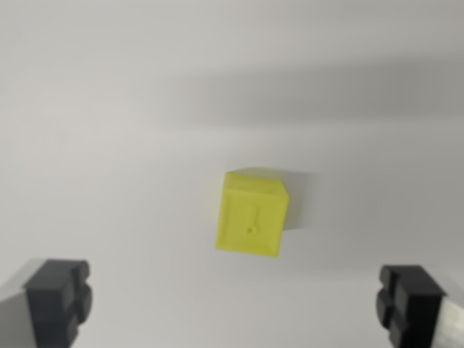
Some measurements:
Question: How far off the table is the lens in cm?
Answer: 33.0

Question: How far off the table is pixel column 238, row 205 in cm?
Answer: 5.0

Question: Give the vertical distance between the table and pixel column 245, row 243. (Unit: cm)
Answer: 4.9

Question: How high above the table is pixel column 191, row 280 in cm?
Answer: 0.0

